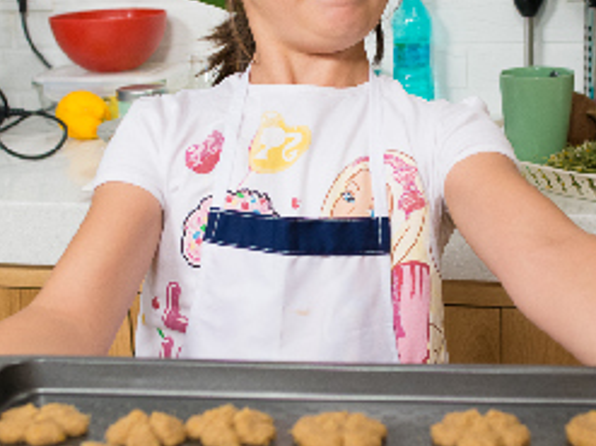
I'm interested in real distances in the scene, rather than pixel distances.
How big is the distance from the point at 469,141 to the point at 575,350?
298mm

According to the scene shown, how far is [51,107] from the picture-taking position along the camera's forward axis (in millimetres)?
2252

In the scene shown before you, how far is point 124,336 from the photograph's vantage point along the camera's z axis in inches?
69.0

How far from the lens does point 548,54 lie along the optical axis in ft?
7.13

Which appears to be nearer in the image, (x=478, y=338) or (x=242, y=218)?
(x=242, y=218)

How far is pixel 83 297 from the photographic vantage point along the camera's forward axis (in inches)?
46.4

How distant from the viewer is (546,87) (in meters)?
1.71

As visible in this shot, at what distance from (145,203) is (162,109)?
130 mm

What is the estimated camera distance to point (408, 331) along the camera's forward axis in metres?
1.27

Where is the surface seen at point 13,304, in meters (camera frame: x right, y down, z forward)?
(-0.42, 0.12, 1.77)

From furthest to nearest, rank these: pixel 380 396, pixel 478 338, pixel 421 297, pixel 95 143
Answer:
pixel 95 143, pixel 478 338, pixel 421 297, pixel 380 396

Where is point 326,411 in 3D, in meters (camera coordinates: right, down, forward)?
(0.02, 0.16, 0.99)

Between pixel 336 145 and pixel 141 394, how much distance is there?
0.42 meters

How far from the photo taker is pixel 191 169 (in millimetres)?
1320

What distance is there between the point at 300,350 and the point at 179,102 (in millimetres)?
331

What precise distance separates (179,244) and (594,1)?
39.0 inches

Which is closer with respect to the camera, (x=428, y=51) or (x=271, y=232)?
(x=271, y=232)

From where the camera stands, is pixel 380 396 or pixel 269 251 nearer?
pixel 380 396

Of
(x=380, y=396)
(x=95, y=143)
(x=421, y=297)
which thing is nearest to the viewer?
(x=380, y=396)

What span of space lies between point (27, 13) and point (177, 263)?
4.05ft

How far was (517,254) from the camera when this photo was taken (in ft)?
3.72

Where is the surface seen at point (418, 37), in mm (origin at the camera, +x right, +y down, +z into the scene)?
(223, -343, 2139)

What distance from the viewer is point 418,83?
2110 mm
